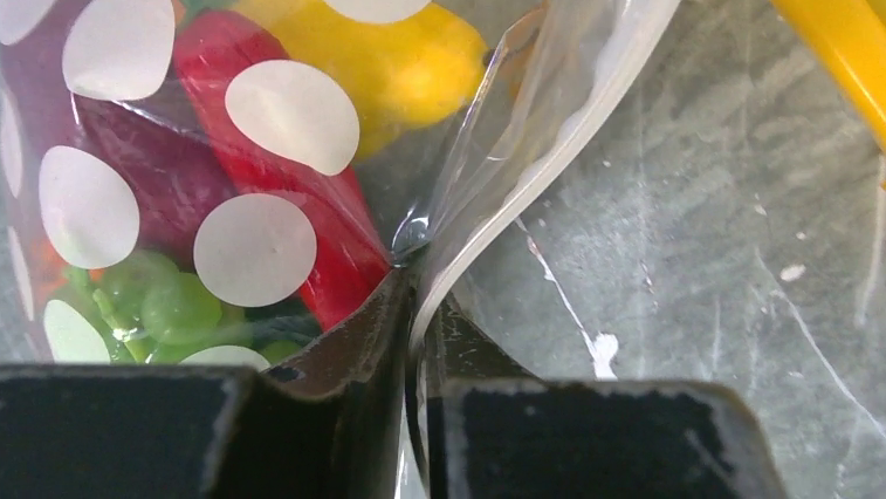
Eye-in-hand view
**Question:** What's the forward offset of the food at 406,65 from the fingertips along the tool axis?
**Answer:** Roughly 4.5 cm ahead of the tips.

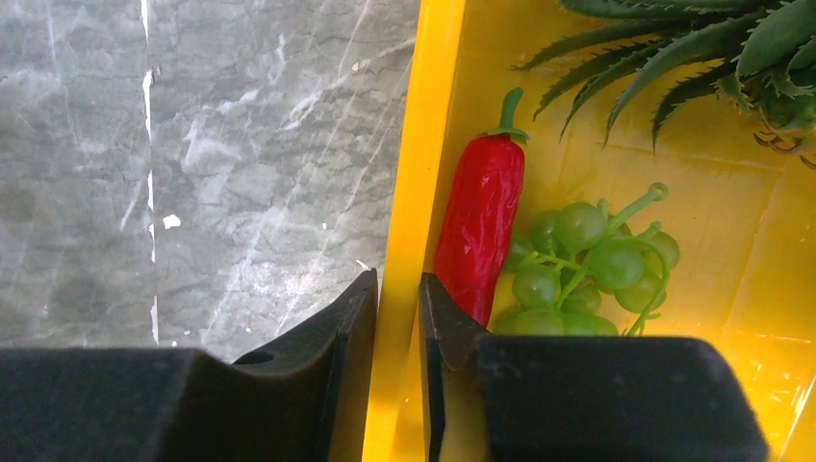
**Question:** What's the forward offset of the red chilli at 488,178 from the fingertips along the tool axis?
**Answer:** Roughly 3.6 cm ahead of the tips.

